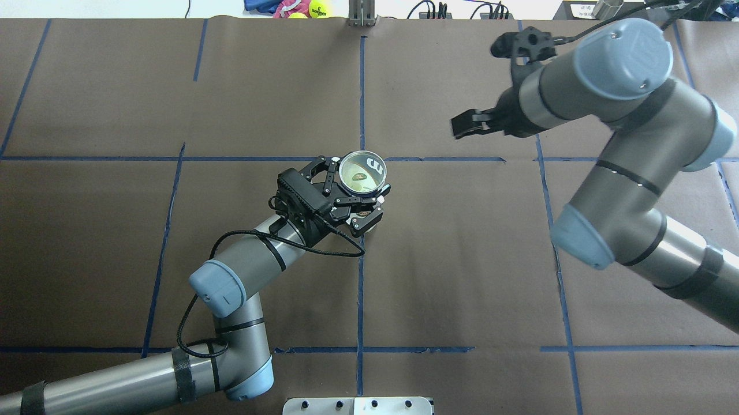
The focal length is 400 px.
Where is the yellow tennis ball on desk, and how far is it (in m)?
(318, 8), 1.119 m
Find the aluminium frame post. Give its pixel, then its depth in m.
(361, 14), 0.994 m
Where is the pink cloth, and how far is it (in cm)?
(303, 7), 114.8 cm
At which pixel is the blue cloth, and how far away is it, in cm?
(271, 6), 117.5 cm
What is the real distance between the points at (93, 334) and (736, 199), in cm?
133.6
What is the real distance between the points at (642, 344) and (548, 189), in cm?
34.2
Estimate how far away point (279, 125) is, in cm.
93.0
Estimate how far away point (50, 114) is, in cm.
93.0
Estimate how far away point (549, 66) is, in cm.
47.5
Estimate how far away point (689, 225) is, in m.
0.85
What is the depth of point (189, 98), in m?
0.94
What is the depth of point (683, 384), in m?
0.74
